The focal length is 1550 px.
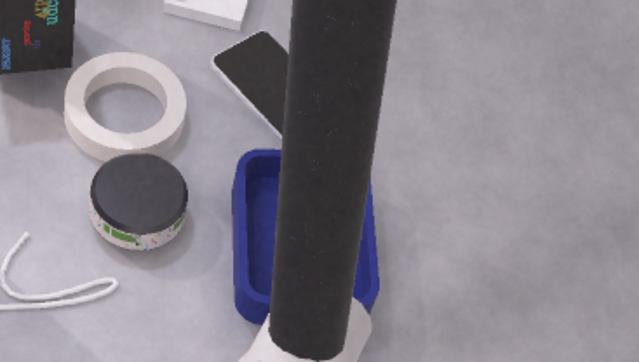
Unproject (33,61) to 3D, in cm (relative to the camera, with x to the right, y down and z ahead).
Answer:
(-26.3, -11.0, 141.8)

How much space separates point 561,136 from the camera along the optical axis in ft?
4.887

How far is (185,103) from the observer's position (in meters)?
1.409

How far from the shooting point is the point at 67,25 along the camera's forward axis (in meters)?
1.387

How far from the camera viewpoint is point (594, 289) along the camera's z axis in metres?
1.397

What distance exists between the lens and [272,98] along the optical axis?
1449mm

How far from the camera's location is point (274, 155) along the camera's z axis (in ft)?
4.514

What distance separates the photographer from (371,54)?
0.887m

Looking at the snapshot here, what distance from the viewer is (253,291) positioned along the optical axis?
4.245 feet

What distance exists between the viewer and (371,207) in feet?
4.467
